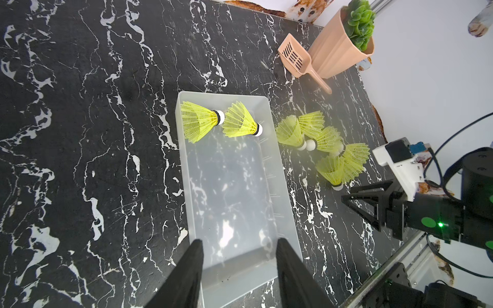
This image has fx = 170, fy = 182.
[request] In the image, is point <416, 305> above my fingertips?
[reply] No.
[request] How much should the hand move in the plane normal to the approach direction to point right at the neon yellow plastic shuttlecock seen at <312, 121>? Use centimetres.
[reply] In the end effector's frame, pointing the fingers straight at the neon yellow plastic shuttlecock seen at <312, 121> calls for a shift of 16.6 cm to the right and 3.6 cm down.
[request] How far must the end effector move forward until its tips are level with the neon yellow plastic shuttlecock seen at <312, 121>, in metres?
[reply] 0.324 m more.
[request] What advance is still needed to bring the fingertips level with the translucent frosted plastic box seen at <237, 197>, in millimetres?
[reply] Roughly 188 mm.
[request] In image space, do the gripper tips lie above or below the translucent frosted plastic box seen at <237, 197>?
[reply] In the frame, the gripper tips are below the translucent frosted plastic box seen at <237, 197>.
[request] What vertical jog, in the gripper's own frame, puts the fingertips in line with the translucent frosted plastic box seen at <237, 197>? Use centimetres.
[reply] For the arm to point straight at the translucent frosted plastic box seen at <237, 197>, its up/down shift in the end effector's frame is 13.1 cm down.
